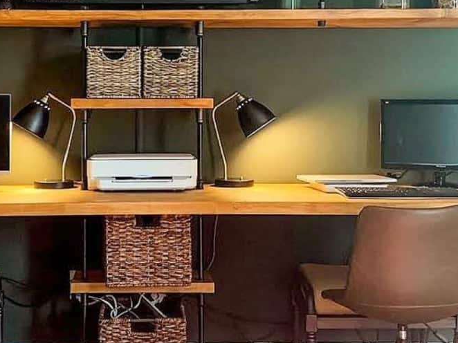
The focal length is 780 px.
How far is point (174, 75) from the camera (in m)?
3.176
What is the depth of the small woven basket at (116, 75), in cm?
316.4
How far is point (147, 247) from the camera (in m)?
2.971
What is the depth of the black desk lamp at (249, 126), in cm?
322.7
